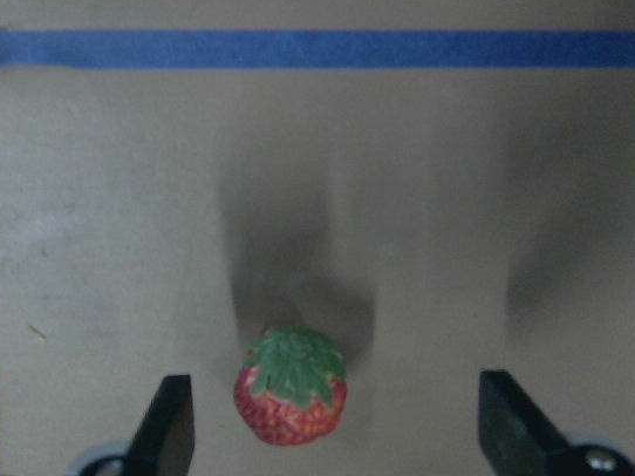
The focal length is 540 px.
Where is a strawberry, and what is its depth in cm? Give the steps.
Pixel: (292, 388)
Edge pixels: (290, 327), (290, 443)
Apparent size = 443 - 327 = 116 px
Real size ~ 3.1 cm
Depth = focal length * real size / apparent size = 540 * 3.1 / 116 = 14.4 cm
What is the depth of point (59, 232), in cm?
15.7
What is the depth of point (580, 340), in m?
0.177
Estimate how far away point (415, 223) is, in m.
0.161
